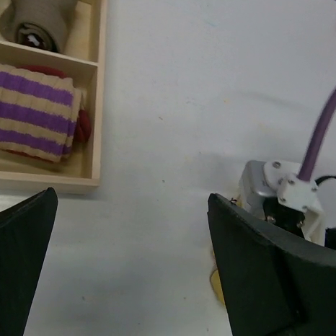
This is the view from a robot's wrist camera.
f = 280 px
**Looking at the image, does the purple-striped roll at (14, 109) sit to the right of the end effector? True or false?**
false

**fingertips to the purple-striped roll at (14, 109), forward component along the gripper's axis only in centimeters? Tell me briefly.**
About 8.3 cm, forward only.

